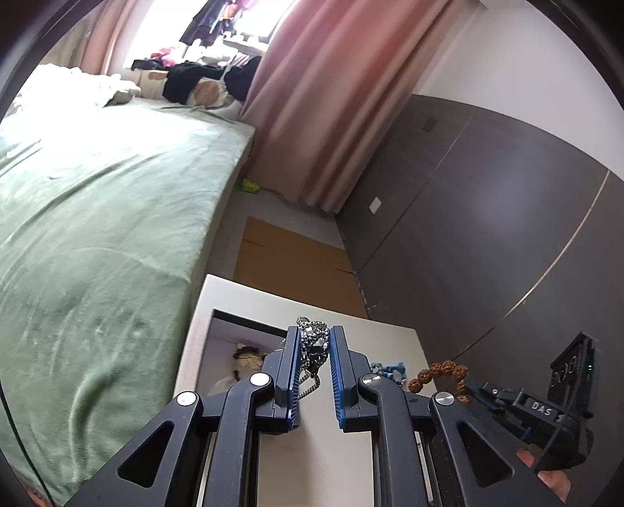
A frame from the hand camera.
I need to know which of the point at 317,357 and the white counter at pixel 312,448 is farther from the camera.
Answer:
The white counter at pixel 312,448.
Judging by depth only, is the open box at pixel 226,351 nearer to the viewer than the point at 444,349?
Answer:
Yes
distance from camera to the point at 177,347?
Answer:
Estimated at 253 mm.
